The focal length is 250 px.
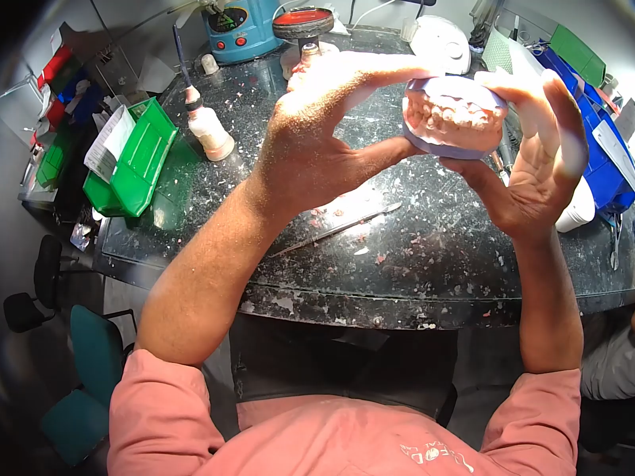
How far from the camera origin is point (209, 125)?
260mm

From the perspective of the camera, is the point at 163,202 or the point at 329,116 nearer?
the point at 329,116

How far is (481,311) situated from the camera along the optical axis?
0.733 ft

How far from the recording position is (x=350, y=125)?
308 millimetres

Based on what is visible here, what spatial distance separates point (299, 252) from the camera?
0.263 m

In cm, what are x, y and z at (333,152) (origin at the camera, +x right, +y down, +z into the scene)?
(0.9, -5.2, 14.1)

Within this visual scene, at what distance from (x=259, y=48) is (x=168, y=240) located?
38.6 centimetres

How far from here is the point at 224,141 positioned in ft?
0.964

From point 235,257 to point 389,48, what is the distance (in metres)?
0.480

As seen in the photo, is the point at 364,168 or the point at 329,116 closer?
the point at 329,116

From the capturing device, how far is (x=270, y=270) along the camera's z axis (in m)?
0.261

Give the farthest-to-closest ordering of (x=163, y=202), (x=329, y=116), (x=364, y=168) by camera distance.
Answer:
(x=163, y=202)
(x=364, y=168)
(x=329, y=116)

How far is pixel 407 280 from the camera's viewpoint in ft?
0.801

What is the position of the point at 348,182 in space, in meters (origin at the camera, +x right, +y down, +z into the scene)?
(0.020, -0.036, 0.153)

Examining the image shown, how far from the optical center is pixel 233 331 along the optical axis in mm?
525

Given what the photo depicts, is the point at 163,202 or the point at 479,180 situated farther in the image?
the point at 163,202

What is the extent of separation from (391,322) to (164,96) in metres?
0.599

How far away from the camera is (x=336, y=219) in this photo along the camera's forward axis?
27.0 cm

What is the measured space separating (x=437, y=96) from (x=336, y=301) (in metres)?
0.207

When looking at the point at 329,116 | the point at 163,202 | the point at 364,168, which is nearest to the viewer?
the point at 329,116

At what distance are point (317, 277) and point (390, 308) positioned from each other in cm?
8.3

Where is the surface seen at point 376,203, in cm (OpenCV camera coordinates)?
(6.7, -3.9, 27.1)

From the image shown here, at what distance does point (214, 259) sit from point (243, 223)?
4.1 centimetres
